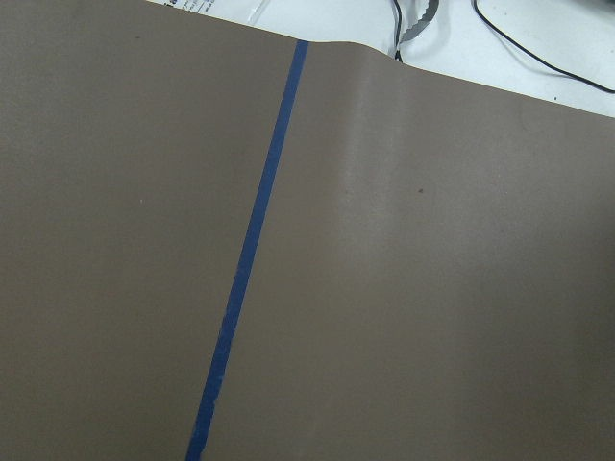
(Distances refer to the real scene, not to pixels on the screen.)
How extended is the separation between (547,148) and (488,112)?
5.8 centimetres

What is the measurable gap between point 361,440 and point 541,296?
173 mm

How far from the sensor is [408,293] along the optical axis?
0.33 m

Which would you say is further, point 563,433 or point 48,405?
point 563,433

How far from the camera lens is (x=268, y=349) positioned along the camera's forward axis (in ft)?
1.00

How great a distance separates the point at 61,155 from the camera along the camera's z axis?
1.086ft

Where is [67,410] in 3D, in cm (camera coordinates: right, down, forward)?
(-15.1, 11.1, 27.9)

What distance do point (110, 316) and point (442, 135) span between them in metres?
0.29

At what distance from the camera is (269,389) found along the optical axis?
29.6cm

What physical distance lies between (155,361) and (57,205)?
13.3 centimetres

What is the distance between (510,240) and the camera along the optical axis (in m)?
0.35

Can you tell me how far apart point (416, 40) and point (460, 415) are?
0.43 meters

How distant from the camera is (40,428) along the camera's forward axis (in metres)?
0.28

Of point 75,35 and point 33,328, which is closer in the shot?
point 33,328

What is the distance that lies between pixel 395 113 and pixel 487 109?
0.273ft

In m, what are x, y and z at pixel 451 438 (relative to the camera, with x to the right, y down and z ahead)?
(0.096, 0.137, 0.299)

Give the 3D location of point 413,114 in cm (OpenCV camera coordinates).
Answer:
(8.9, -10.0, 37.7)

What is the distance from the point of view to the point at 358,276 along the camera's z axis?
32.7cm

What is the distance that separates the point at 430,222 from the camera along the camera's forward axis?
0.35 m

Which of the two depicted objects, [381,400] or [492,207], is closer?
[381,400]

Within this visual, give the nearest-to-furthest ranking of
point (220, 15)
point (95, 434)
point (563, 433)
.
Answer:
point (95, 434), point (563, 433), point (220, 15)

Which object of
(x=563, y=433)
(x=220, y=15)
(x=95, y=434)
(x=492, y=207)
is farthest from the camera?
(x=220, y=15)

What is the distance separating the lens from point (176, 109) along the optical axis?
1.159 feet
